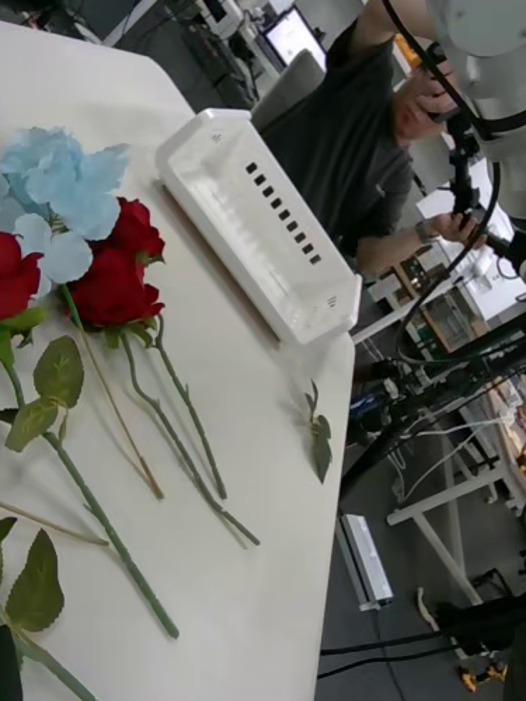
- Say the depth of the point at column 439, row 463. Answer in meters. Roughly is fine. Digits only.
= 3.82
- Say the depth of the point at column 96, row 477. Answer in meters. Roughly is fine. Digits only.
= 0.41
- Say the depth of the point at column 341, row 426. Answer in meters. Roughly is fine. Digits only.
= 0.90
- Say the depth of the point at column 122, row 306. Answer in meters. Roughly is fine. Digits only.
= 0.48
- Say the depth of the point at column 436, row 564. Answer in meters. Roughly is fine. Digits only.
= 3.25
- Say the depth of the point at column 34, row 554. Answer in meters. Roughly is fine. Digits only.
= 0.31
